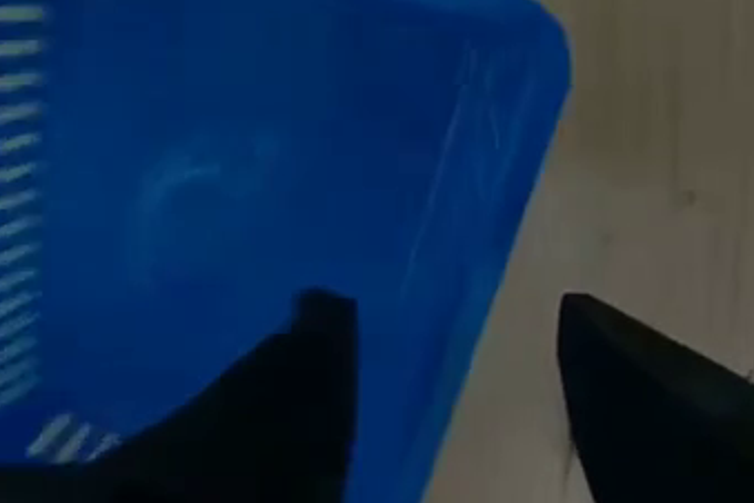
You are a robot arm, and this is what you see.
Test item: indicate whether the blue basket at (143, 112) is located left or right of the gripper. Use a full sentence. The side of the gripper that the blue basket at (143, 112) is on is the left.
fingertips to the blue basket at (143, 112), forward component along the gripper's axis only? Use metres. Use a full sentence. Only counting the approach direction, the blue basket at (143, 112) is forward of the fingertip plane by 0.07m.
